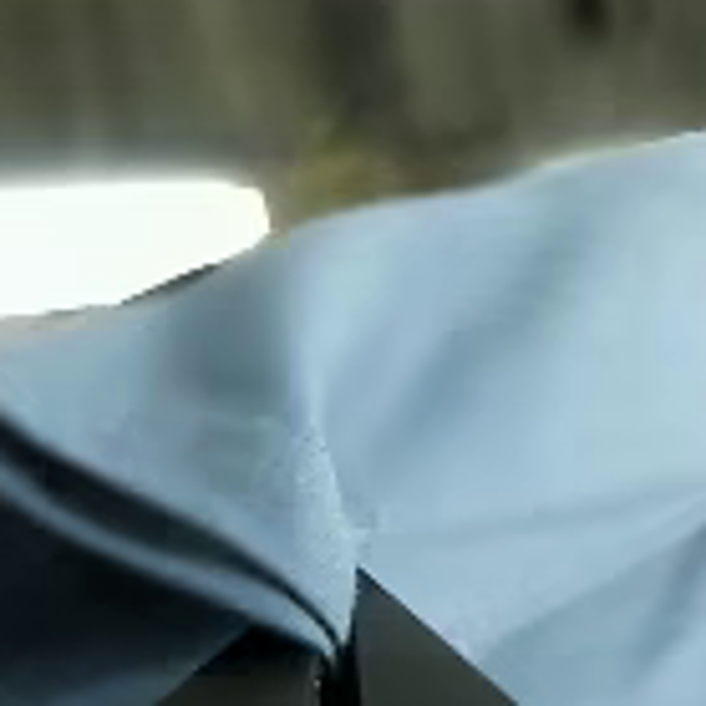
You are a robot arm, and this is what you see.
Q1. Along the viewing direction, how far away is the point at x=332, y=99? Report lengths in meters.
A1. 0.259 meters

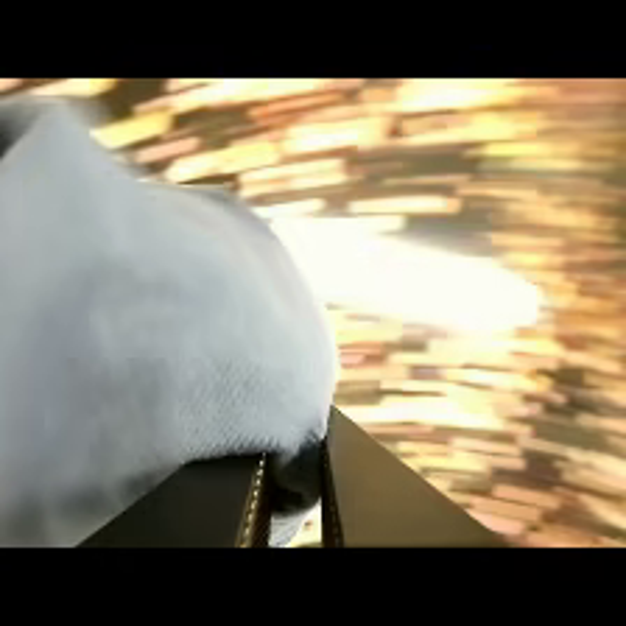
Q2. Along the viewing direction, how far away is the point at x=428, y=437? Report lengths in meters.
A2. 0.428 meters

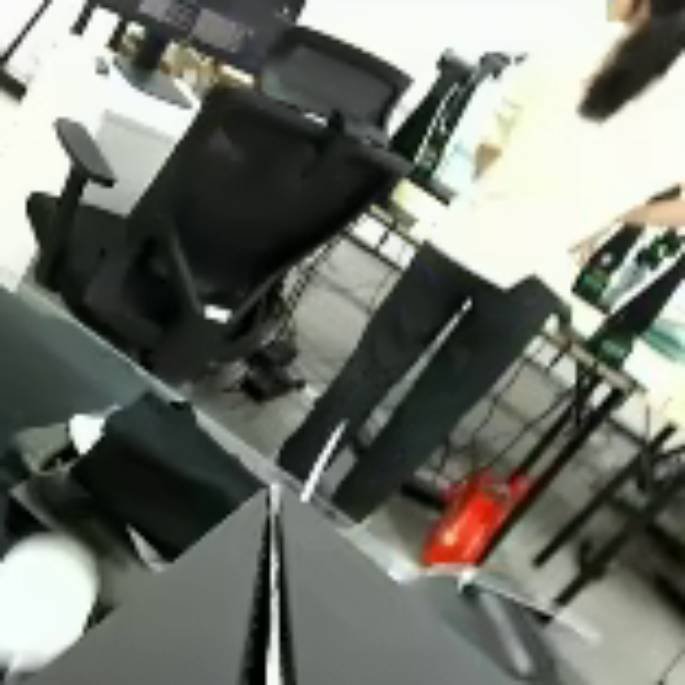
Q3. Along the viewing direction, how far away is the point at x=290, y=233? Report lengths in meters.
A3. 2.021 meters

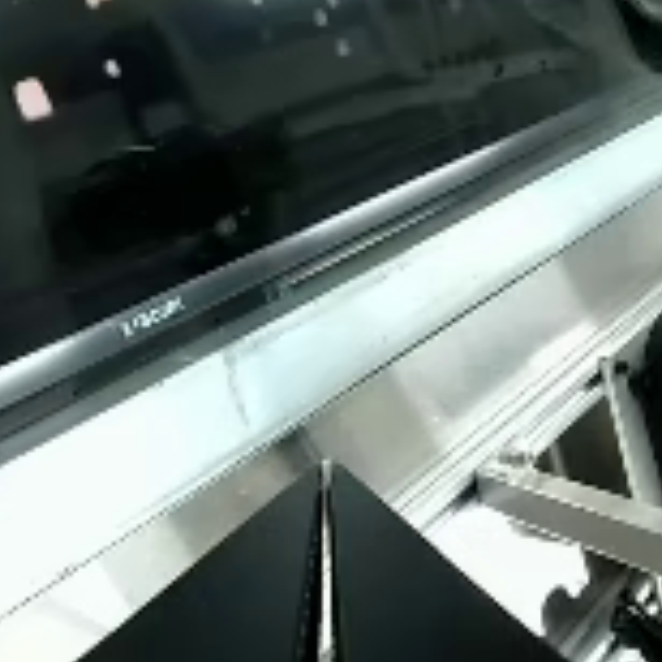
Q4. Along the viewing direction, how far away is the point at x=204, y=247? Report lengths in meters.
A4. 0.351 meters

